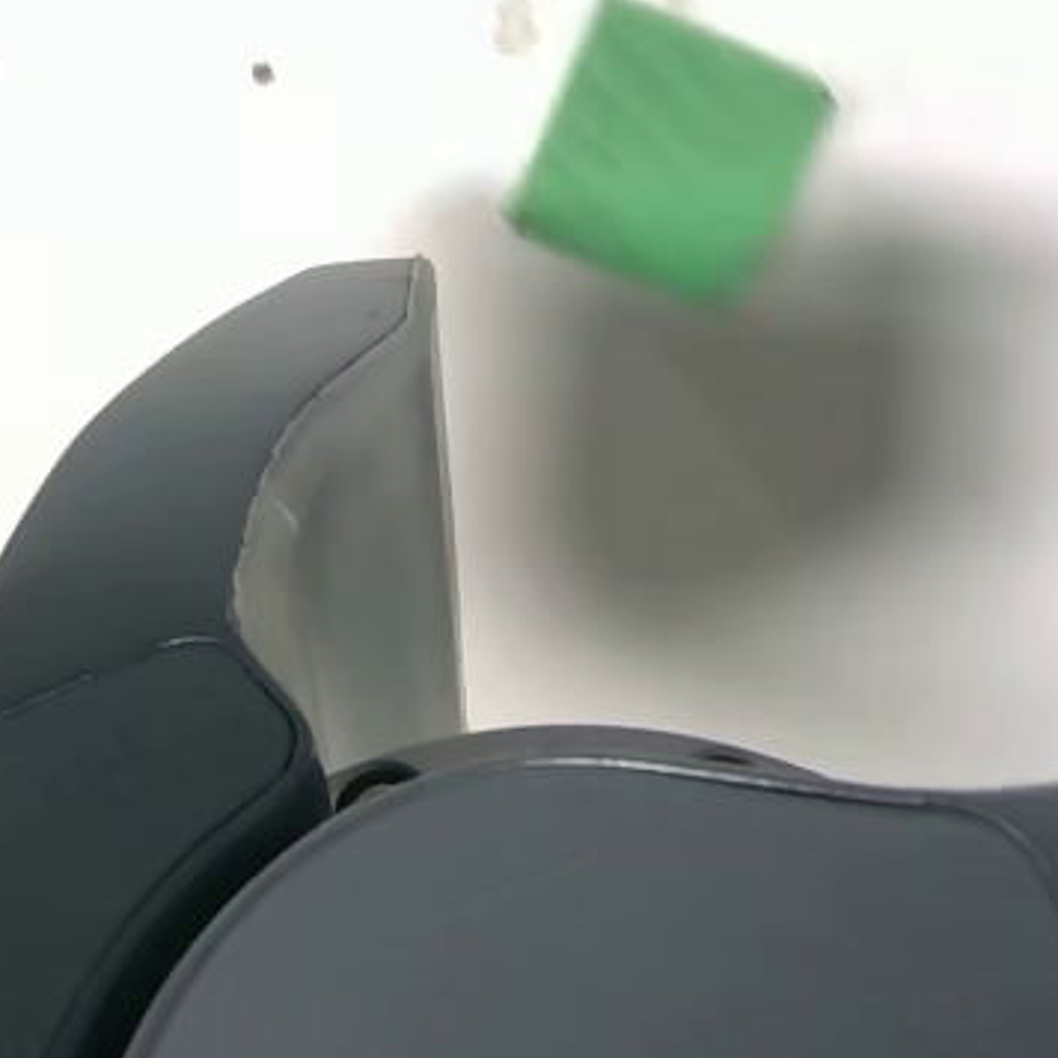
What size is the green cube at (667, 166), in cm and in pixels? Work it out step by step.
Actual size ≈ 4.1 cm
Endpoints: (619, 275), (725, 36)
Apparent size = √((725 − 619)² + (275 − 36)²) = 261 px
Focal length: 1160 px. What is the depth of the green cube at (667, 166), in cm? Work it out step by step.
Depth = focal length × actual size / apparent size = 1160 × 4.1 / 261 = 18.2 cm
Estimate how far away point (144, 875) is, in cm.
6.3
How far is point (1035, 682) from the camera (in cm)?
25.0
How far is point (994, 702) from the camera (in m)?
0.253
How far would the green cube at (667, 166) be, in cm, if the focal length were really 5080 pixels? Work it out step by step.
Depth = focal length × actual size / apparent size = 5080 × 4.1 / 261 = 79.8 cm
